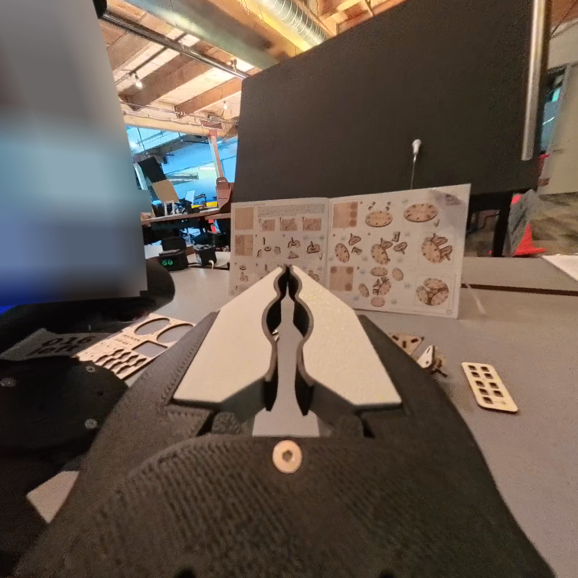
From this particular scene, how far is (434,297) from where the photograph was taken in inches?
12.70

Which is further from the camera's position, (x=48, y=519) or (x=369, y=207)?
(x=369, y=207)

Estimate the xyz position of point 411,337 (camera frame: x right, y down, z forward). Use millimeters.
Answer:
(120, 47, 239)

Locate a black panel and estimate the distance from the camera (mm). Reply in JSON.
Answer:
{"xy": [375, 125], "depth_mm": 368}

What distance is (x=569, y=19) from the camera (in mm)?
3951

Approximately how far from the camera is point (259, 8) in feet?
9.319

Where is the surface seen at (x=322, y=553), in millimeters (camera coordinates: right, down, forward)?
(5, 42, 38)

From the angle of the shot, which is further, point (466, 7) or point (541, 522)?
point (466, 7)

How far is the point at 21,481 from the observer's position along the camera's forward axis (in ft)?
0.315

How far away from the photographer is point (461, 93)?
1.042ft

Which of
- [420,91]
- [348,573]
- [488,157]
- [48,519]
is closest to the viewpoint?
[348,573]

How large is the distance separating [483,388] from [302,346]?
0.710 ft

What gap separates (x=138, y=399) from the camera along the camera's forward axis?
2.54 inches

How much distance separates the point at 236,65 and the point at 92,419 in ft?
20.263

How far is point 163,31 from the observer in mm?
3690

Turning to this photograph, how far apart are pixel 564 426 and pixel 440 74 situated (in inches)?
16.45

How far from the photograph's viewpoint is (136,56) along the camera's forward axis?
4074mm

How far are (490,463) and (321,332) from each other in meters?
0.170
